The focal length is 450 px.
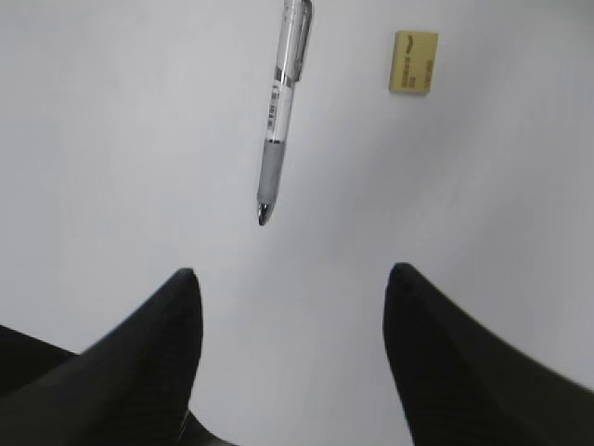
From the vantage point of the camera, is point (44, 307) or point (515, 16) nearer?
point (515, 16)

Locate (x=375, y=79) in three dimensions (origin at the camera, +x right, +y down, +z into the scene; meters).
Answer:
(0.043, -0.071, 0.255)

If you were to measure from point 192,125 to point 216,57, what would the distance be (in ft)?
0.133

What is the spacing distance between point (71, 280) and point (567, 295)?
0.321 m

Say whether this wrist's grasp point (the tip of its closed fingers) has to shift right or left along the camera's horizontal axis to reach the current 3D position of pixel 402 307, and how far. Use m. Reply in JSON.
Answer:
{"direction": "right", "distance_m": 0.025}

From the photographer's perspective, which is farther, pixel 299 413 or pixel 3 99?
pixel 299 413

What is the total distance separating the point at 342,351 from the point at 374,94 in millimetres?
172

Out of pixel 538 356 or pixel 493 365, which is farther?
pixel 538 356

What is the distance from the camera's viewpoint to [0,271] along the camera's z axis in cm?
29.1

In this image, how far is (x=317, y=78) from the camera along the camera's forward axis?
0.255 meters

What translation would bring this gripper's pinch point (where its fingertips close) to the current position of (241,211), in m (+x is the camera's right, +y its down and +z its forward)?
(-0.034, -0.022, 0.158)

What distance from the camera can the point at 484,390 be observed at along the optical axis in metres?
0.067

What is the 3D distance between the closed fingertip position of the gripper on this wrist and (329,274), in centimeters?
17.5

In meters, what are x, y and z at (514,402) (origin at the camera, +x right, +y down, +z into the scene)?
(0.030, 0.027, 0.064)

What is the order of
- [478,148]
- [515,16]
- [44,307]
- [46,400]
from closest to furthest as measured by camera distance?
[46,400] < [515,16] < [478,148] < [44,307]

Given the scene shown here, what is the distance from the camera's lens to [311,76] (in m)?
0.255

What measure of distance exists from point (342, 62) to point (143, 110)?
0.115m

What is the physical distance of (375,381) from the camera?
0.320 meters

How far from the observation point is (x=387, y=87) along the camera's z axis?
0.843ft

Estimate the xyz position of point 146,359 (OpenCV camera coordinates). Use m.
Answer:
(-0.027, 0.027, 0.081)

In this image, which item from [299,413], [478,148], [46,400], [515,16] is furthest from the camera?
[299,413]

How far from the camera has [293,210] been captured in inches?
11.01

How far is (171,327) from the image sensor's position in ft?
0.311

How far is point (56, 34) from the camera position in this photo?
0.804 ft

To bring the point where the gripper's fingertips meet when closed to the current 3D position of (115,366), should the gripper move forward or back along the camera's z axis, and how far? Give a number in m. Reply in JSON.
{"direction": "back", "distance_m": 0.045}

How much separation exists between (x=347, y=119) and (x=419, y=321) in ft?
0.606

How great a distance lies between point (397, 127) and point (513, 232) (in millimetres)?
101
